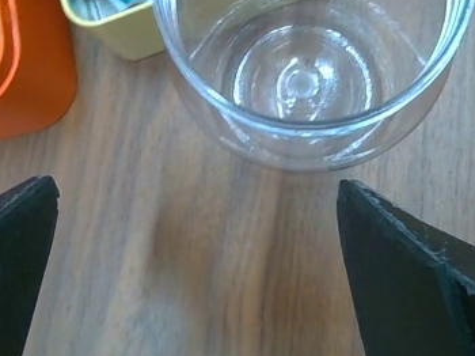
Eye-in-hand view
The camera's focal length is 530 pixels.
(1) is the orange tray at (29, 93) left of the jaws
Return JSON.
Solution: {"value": true}
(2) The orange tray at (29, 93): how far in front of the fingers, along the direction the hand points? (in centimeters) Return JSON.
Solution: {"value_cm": 6}
